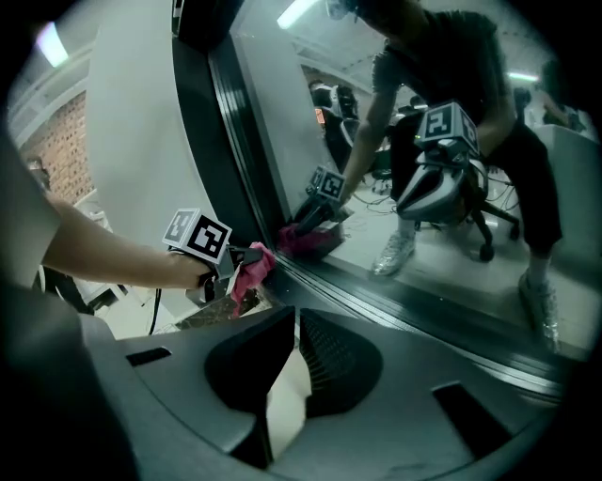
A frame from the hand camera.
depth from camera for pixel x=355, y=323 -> The distance between the camera and pixel x=355, y=323 comes out to 7.2 cm.
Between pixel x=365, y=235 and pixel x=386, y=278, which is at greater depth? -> For pixel x=365, y=235 versus pixel x=386, y=278, the deeper object is pixel x=365, y=235.
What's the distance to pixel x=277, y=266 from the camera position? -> Along the camera's viewing axis, pixel x=277, y=266 is 38.9 cm out.
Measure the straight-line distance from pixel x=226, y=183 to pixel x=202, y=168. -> The vector from pixel x=226, y=183 to pixel x=202, y=168 has a length of 7.0 cm.
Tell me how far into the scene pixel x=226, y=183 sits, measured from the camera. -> As far as I can tell, pixel x=226, y=183 is 32.9 cm from the camera.
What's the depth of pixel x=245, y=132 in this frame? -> The estimated depth of pixel x=245, y=132 from the camera is 31.6 cm.
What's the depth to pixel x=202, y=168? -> From the viewpoint of this photo, pixel x=202, y=168 is 29.0 cm away.
